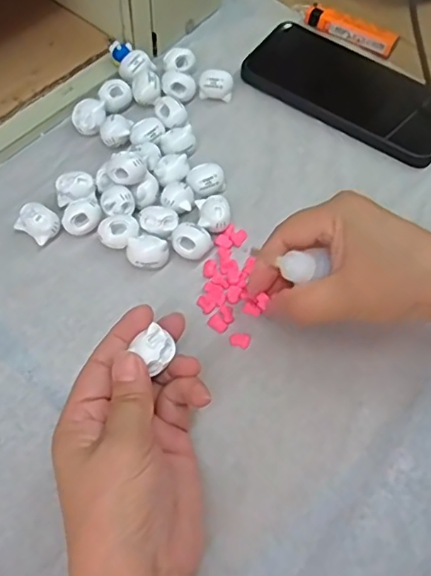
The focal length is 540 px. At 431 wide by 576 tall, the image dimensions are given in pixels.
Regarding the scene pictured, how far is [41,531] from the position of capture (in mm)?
271

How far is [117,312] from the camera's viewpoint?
13.11 inches

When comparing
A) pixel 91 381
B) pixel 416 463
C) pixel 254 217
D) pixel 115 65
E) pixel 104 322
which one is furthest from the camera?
pixel 115 65

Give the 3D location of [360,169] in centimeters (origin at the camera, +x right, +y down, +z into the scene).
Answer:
(10.7, -8.7, 39.1)

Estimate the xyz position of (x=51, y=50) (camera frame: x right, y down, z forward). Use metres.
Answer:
(-0.128, -0.185, 0.423)

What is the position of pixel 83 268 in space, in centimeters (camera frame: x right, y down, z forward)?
(-8.4, -1.2, 34.4)

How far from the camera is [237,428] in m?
0.300

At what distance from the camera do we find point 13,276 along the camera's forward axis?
0.340 metres

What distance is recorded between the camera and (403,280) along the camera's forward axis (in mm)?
267

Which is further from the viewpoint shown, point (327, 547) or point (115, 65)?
point (115, 65)

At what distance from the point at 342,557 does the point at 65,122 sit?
13.32 inches

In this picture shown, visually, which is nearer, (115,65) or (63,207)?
(63,207)

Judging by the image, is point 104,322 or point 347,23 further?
point 347,23

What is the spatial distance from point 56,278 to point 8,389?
0.075m

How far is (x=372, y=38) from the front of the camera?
0.449m

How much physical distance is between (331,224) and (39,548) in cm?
22.0

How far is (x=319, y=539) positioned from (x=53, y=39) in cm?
40.2

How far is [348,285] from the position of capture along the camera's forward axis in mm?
276

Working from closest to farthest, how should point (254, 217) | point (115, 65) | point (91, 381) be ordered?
point (91, 381)
point (254, 217)
point (115, 65)

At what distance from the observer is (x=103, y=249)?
349 mm

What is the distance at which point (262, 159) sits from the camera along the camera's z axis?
15.44 inches

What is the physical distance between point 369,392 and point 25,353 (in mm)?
202

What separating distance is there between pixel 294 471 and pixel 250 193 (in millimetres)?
191
